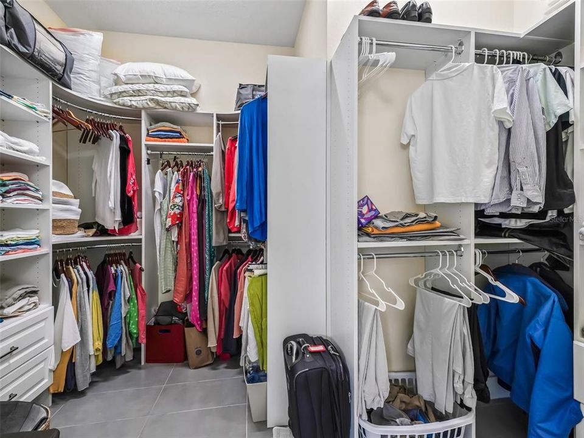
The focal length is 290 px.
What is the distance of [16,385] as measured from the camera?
5.06ft

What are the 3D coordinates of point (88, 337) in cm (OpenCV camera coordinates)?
(-140, 82, 201)

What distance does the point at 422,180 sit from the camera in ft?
4.96

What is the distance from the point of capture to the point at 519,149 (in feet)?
4.43

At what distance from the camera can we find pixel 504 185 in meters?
1.40

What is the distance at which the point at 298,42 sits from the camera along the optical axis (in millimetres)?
2703

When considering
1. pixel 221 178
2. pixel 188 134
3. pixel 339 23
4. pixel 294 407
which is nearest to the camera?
pixel 294 407

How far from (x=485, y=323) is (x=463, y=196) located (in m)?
0.86

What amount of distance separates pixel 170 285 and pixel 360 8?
2.38 meters

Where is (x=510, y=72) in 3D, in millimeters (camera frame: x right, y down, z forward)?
(1062, -711, 1420)

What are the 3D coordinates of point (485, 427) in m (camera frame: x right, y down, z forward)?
(1.08, 1.17, 1.64)

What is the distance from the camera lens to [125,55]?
108 inches

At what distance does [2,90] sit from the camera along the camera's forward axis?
156 cm

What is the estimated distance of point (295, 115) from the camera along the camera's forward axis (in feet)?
5.19

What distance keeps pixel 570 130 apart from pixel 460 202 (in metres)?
0.63

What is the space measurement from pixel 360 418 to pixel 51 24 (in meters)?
3.56

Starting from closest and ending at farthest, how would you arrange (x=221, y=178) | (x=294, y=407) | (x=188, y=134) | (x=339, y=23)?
(x=294, y=407)
(x=339, y=23)
(x=221, y=178)
(x=188, y=134)

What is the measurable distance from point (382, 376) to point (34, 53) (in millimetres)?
2514

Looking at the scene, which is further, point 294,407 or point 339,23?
point 339,23

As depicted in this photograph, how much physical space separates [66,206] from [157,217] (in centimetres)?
60

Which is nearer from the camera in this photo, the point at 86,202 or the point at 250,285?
the point at 250,285

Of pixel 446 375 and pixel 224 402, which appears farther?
pixel 224 402

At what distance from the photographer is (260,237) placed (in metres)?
1.69
